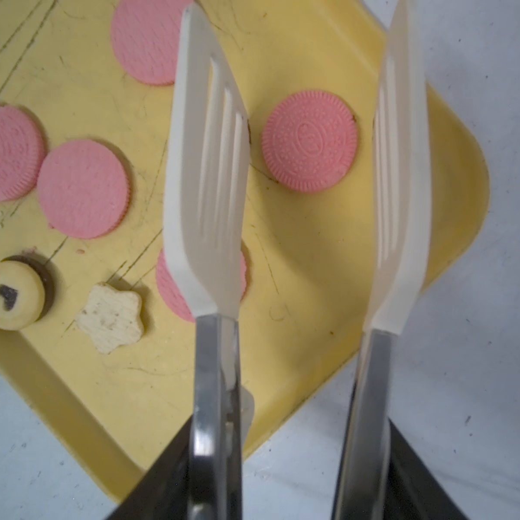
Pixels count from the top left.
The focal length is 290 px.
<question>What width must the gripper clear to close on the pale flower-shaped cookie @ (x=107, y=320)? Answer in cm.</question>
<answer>2.9 cm</answer>
